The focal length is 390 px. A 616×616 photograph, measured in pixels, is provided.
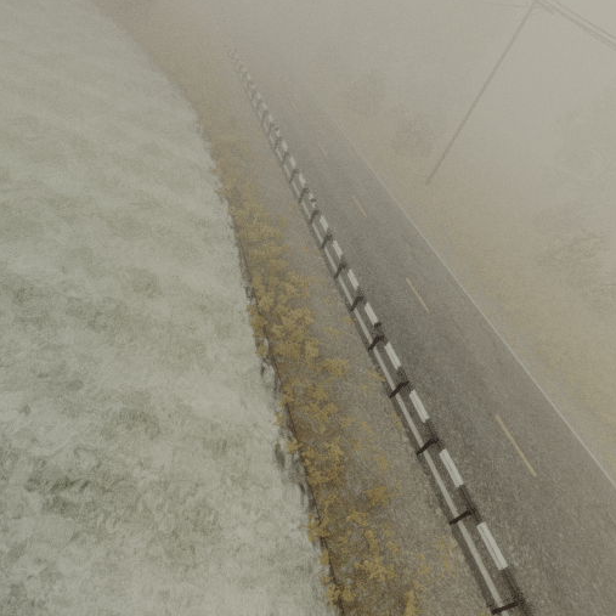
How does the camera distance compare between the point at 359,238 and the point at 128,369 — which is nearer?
the point at 128,369

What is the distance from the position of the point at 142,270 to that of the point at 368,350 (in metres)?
8.53

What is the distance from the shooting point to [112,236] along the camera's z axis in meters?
15.0

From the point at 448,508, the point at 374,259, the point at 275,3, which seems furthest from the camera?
the point at 275,3

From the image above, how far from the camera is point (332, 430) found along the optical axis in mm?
11027

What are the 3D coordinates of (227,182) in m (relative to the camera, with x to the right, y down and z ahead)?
(-3.80, -6.00, 19.30)

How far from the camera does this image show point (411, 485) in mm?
10502

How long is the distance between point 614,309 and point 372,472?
23.5m

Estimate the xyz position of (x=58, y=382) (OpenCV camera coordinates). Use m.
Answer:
(-6.34, 1.92, 10.25)

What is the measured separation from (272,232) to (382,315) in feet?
20.1

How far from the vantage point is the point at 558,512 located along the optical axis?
36.2ft

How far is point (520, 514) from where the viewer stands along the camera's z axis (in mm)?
10582

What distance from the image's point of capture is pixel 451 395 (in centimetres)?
1329

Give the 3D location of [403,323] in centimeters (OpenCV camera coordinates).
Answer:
(392, 66, 1549)

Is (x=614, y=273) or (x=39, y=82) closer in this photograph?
(x=39, y=82)

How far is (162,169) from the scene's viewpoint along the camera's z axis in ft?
64.6

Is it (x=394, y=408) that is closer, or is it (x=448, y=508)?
(x=448, y=508)

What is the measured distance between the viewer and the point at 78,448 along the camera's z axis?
30.2 feet

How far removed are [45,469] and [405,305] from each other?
13.1 meters

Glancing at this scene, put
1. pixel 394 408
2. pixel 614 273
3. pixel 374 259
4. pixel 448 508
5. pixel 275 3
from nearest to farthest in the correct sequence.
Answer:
pixel 448 508 < pixel 394 408 < pixel 374 259 < pixel 614 273 < pixel 275 3

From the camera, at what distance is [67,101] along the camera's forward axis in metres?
21.6

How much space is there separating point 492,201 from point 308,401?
29.0m

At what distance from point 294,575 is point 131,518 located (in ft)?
12.5
